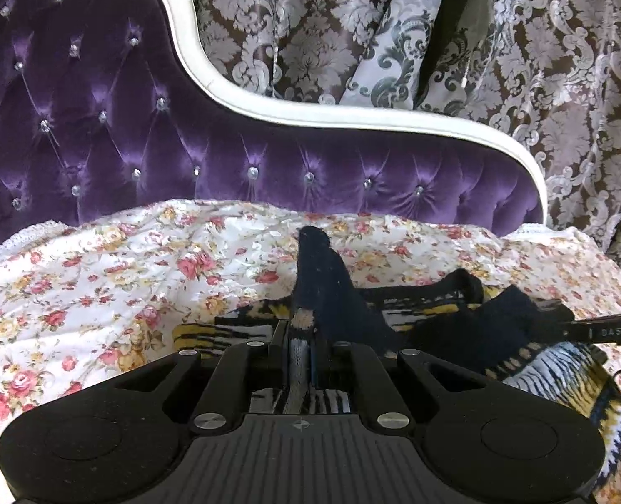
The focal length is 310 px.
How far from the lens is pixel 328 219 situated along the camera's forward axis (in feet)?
1.48

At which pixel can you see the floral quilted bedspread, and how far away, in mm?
(96,281), 254 mm

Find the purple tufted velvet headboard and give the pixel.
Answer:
(179, 156)

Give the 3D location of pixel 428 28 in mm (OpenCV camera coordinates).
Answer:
(198, -369, 387)

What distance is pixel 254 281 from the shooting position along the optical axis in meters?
0.30

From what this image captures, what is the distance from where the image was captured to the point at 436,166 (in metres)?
0.49

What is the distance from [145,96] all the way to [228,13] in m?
0.19

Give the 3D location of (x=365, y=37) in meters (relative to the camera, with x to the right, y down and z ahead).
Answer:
(0.095, -0.356, 0.420)

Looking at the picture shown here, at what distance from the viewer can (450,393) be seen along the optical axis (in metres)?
0.07

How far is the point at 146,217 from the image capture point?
37.8cm

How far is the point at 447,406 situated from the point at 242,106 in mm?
497

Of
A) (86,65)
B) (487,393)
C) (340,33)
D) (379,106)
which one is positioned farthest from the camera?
(379,106)

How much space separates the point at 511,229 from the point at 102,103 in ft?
2.56

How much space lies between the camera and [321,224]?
433mm

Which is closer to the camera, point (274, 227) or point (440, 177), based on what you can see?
point (274, 227)

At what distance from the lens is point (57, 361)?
0.16m

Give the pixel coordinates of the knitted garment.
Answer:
(329, 289)

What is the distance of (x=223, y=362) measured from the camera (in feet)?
0.28

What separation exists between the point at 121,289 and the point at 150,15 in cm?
42.7
